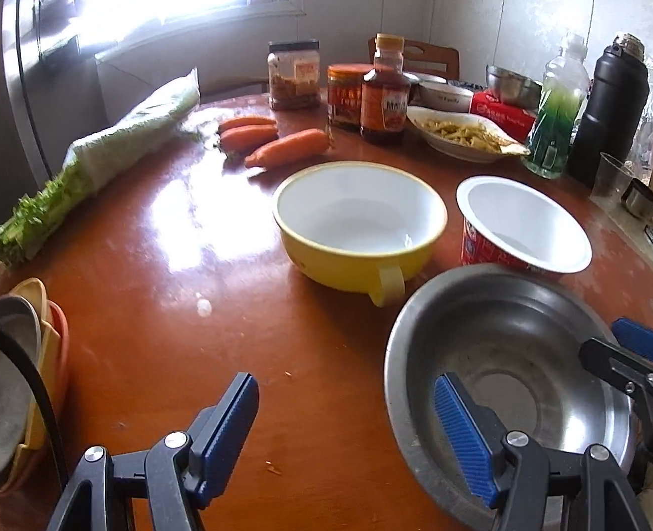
Operator: Locate a handle with one point.
Robot: 388,286
Operator: Locate the round wooden table and estimate the distance from the camera (inches).
Robot: 178,308, 7.6 inches
Operator: At which pixel can you see a steel bowl, and how far away, in inches?
Robot: 507,373, 5.9 inches
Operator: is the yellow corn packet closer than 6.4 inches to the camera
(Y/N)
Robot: no yellow corn packet in view
